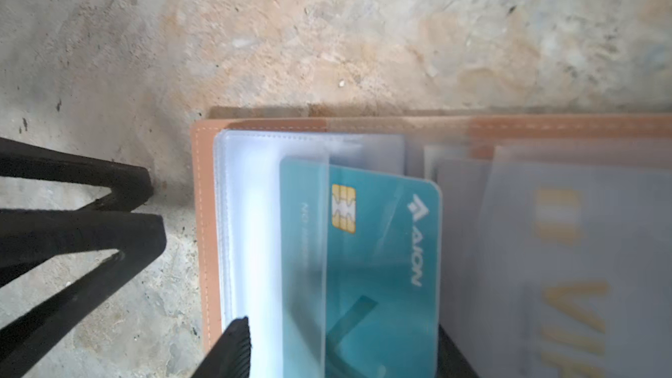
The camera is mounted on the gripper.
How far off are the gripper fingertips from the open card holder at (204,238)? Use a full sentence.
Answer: The open card holder at (204,238) sits 7.6 cm from the gripper's fingertips.
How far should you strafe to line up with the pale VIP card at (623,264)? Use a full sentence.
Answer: The off-center distance of the pale VIP card at (623,264) from the gripper centerline is 6.3 cm to the right.
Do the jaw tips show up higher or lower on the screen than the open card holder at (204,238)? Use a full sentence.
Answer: The jaw tips are lower in the picture.
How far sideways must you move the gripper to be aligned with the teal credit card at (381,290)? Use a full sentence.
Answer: The off-center distance of the teal credit card at (381,290) from the gripper centerline is 1.1 cm to the right.
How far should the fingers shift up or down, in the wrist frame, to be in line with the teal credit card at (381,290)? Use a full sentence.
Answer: The gripper's vertical error to the teal credit card at (381,290), expressed in its own frame, is 2.3 cm up.
